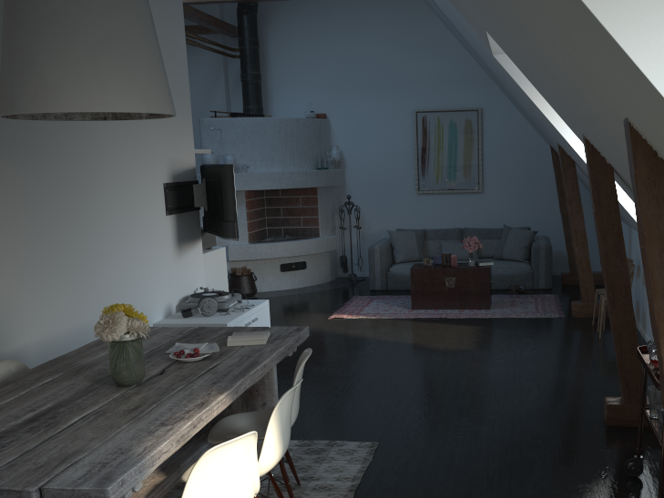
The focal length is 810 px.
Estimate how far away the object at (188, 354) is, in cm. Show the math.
Opposite edges: (169, 355), (201, 353)
Real size ≈ 15.9 cm
Size in the image = √((201 - 169)² + (355 - 353)²) = 32 px
Distance from the camera = focal length × real size / size in the image = 810 × 15.9 / 32 = 402.5 cm
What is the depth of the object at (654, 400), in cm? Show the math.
Opposite edges: (652, 385), (656, 419)
Real size ≈ 17.3 cm
Size in the image = √((656 - 652)² + (419 - 385)²) = 34 px
Distance from the camera = focal length × real size / size in the image = 810 × 17.3 / 34 = 412.1 cm
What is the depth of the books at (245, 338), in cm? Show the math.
Opposite edges: (227, 339), (269, 337)
Real size ≈ 23.0 cm
Size in the image = √((269 - 227)² + (339 - 337)²) = 42 px
Distance from the camera = focal length × real size / size in the image = 810 × 23.0 / 42 = 443.6 cm
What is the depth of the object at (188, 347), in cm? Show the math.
Opposite edges: (166, 353), (210, 352)
Real size ≈ 23.6 cm
Size in the image = √((210 - 166)² + (353 - 352)²) = 44 px
Distance from the camera = focal length × real size / size in the image = 810 × 23.6 / 44 = 434.5 cm
